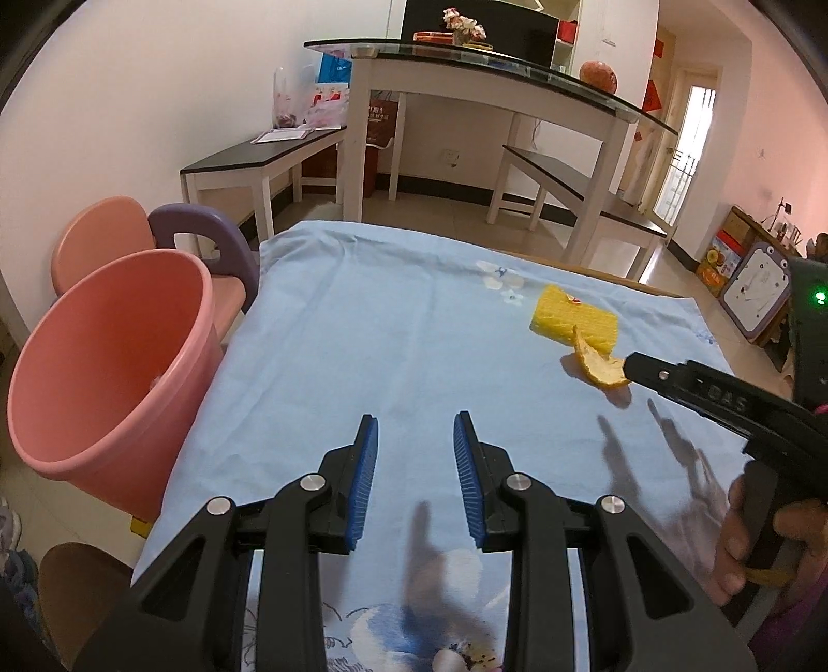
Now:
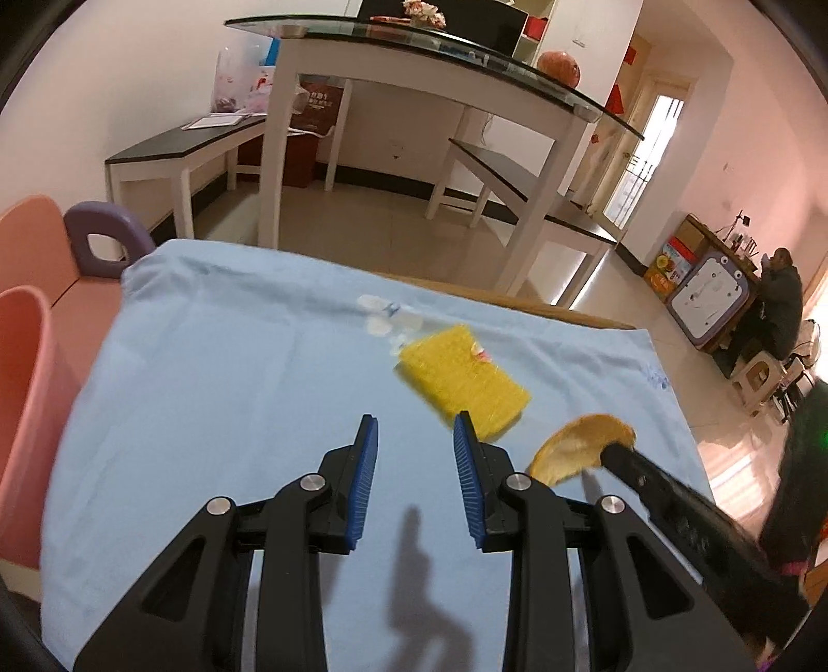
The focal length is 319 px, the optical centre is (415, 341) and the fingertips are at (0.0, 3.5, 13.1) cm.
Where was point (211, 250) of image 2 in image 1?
[348, 227]
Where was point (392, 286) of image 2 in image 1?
[497, 256]
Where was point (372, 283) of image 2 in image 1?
[482, 253]
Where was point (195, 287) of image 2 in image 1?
[342, 252]
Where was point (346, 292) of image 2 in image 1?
[465, 258]
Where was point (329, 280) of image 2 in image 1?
[450, 249]
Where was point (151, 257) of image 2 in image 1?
[288, 232]
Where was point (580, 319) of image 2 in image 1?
[638, 287]
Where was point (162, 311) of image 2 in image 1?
[314, 270]
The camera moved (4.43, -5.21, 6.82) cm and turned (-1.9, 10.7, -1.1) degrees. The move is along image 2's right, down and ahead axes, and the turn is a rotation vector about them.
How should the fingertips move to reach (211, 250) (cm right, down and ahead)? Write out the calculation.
In image 1: (348, 227)
Lens distortion: too large to triangulate
Depth ≈ 20.7 cm
Right of the camera ≈ -16.0 cm
Down from the camera ≈ -7.1 cm
Offset = (right, down, depth) - fingertips = (-16.0, -7.1, 20.7) - (0.0, 3.5, 13.1) = (-16.0, -10.6, 7.6) cm
If I closed now, would that point be between the fingertips? no
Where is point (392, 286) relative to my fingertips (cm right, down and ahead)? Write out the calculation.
In image 1: (497, 256)
Lens distortion: too large to triangulate
Depth ≈ 24.6 cm
Right of the camera = (x - centre x) * depth / focal length = (392 - 415) * 24.6 / 319 = -1.8 cm
Down from the camera = (y - centre y) * depth / focal length = (286 - 341) * 24.6 / 319 = -4.2 cm
Offset = (right, down, depth) - fingertips = (-1.8, -4.2, 24.6) - (0.0, 3.5, 13.1) = (-1.8, -7.7, 11.5) cm
If I closed now, would that point be between the fingertips? no
